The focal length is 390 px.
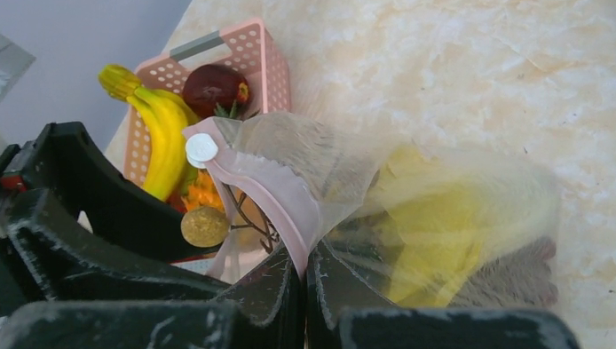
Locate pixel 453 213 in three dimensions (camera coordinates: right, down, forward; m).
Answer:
(0.124, 0.033, 0.324)

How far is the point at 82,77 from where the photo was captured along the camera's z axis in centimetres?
63.2

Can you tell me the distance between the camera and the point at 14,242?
5.83 inches

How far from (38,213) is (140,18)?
625mm

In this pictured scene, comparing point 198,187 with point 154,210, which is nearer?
point 154,210

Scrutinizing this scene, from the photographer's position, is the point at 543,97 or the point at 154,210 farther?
the point at 543,97

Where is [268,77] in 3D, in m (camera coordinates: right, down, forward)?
(-0.045, -0.111, 0.443)

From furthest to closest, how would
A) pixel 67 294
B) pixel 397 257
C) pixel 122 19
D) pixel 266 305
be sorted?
pixel 122 19 → pixel 397 257 → pixel 67 294 → pixel 266 305

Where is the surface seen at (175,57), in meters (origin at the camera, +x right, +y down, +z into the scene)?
(-0.177, -0.157, 0.517)

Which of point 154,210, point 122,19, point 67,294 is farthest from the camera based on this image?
point 122,19

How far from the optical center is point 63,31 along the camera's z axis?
1.925 ft

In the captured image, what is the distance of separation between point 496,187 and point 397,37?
23.3 centimetres

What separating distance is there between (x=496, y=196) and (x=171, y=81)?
0.445 m

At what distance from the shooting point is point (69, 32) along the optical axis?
0.595 meters

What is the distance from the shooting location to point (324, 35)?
0.525 m

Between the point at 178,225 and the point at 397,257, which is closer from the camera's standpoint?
the point at 178,225

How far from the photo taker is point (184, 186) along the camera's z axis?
0.466 metres

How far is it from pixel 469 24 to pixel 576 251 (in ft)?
0.890

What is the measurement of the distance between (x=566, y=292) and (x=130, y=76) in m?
0.518

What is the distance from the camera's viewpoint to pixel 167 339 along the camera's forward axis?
3.2cm

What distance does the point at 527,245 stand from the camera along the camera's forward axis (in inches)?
12.87

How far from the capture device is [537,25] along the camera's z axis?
408 mm

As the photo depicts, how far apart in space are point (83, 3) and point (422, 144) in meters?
0.555
